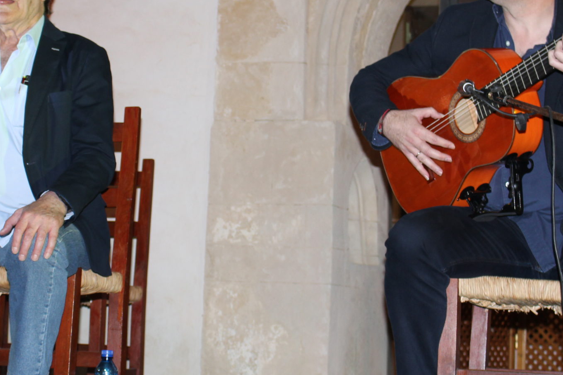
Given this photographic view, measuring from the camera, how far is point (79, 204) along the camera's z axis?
8.92ft

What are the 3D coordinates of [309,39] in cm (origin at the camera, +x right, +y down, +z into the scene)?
(12, -63, 438)

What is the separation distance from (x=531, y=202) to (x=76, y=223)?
121cm

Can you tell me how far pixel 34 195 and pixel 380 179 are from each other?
2.07 meters

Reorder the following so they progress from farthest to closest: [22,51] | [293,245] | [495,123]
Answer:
1. [293,245]
2. [22,51]
3. [495,123]

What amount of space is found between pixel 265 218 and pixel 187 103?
0.62 m

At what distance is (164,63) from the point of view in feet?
14.8

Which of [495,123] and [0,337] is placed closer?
[495,123]

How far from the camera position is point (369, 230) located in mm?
4507

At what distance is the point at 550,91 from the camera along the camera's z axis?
2613 mm

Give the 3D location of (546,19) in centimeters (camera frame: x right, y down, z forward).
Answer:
(70, -44, 273)

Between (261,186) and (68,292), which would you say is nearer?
(68,292)

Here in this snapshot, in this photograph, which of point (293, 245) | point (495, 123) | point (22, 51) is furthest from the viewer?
point (293, 245)

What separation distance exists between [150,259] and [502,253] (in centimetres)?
225

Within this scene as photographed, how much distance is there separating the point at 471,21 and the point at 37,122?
1230mm

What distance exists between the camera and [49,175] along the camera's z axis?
9.35 ft

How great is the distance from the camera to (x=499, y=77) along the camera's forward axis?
2467 millimetres

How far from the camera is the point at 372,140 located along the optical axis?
9.13ft

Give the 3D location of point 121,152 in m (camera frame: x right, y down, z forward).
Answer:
(-0.56, -0.12, 3.56)

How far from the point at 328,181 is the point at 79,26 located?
136cm

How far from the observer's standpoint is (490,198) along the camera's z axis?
2631mm

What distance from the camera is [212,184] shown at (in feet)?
14.4
